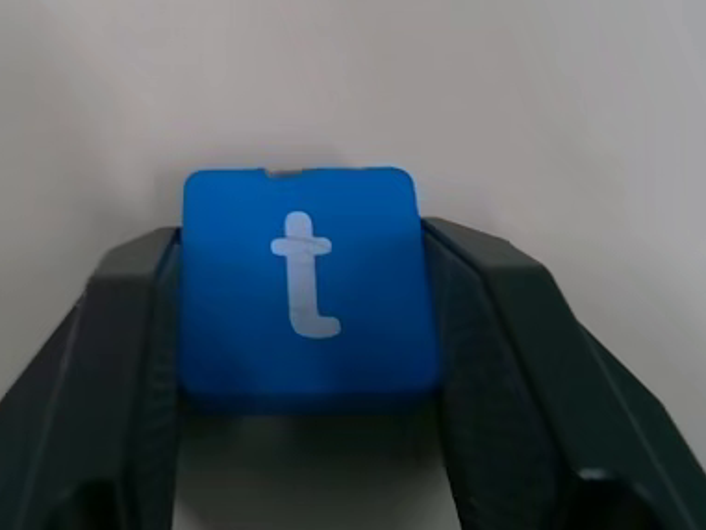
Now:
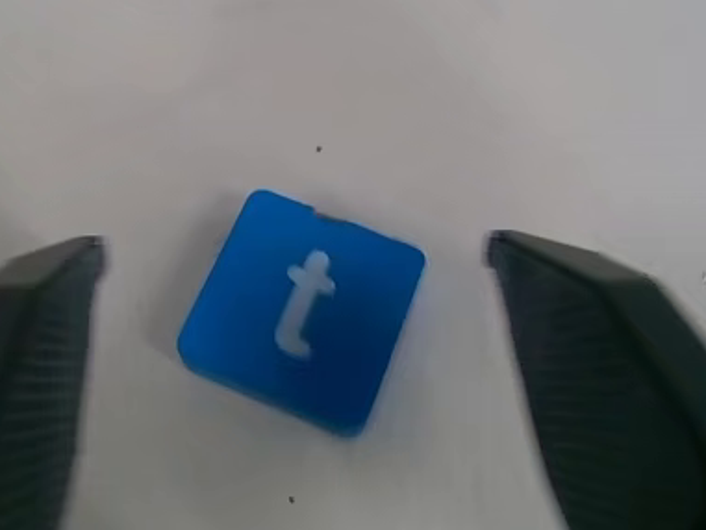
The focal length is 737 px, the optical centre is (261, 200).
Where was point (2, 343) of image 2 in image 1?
on the gripper
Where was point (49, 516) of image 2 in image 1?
on the gripper
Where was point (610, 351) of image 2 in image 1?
on the gripper
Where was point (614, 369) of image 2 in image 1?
on the gripper
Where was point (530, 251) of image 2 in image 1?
on the gripper
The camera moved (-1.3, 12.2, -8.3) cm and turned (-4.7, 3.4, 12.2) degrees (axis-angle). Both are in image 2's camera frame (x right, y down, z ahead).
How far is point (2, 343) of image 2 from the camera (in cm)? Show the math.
Same point in image 1: it moves with the camera, so can't triangulate
Estimated depth ~ 6.9 cm
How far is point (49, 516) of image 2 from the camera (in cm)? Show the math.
Same point in image 1: it moves with the camera, so can't triangulate
Estimated depth ~ 7.4 cm
